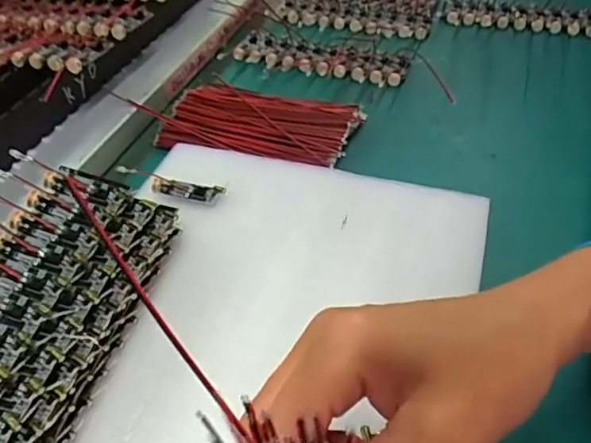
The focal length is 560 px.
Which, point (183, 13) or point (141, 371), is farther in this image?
point (183, 13)

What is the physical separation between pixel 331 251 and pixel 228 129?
14.2cm

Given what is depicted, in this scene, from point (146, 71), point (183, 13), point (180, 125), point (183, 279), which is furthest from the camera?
point (183, 13)

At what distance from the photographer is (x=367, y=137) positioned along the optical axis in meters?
0.404

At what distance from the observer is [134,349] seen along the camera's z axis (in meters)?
0.275

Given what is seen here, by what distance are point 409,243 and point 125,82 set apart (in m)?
0.278

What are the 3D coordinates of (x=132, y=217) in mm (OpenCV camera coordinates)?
(-88, -2, 298)

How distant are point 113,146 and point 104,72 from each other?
0.073 m

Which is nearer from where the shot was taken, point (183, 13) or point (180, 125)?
point (180, 125)

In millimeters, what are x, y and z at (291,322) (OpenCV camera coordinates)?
(-2, 53, 289)

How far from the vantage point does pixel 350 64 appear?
48.4 cm

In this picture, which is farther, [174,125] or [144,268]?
[174,125]

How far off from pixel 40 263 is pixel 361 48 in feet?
1.124

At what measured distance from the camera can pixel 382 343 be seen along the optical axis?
0.155 metres

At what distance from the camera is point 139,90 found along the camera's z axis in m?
0.445

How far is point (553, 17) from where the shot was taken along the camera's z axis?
0.534 m

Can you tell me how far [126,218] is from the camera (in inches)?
11.71

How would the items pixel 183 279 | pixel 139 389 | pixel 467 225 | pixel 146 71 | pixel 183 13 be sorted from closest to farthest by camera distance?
pixel 139 389 → pixel 183 279 → pixel 467 225 → pixel 146 71 → pixel 183 13

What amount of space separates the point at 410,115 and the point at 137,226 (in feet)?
0.793

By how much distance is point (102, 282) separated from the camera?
269mm

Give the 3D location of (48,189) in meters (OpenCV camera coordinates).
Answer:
(-0.133, -0.017, 0.299)

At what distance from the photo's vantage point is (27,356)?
23.7 centimetres
